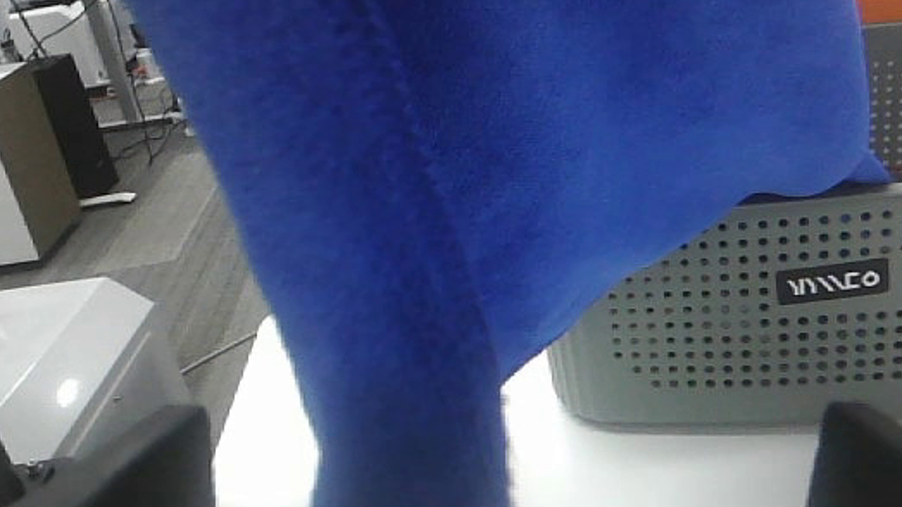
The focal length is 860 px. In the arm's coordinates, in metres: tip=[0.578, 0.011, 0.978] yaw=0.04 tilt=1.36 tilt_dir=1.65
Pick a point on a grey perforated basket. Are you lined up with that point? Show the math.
Grey perforated basket: at (820, 290)
Going straight down, the gripper lands: below the image
Error right in the image ≈ 0.122 m
Error up in the image ≈ 0.242 m
Image right, in the arm's axes = (cos(yaw), sin(yaw)) = (cos(0.04), sin(0.04)) = (0.999, 0.040)
Image up, in the arm's axes = (-sin(yaw), cos(yaw)) = (-0.040, 0.999)
Move = error right × image right + error up × image up = 0.122 × (0.999, 0.040) + 0.242 × (-0.040, 0.999) = (0.112, 0.247) m
Target = tip + move = (0.578, 0.011) + (0.112, 0.247) = (0.690, 0.258) m
Length of the move = √(0.112² + 0.247²) = 0.271 m
Lined up (within 0.02 m)? 0.271 ≥ 0.02, so no
